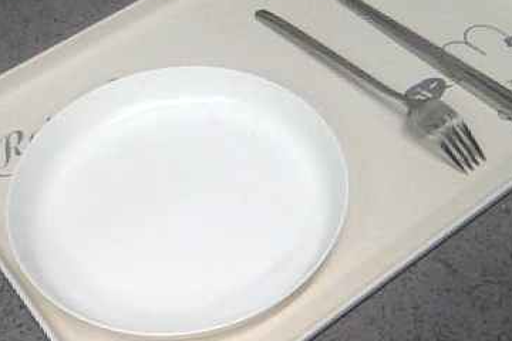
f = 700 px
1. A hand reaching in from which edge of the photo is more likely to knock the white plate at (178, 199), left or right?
Left.
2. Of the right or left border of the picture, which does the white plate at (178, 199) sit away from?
Right.
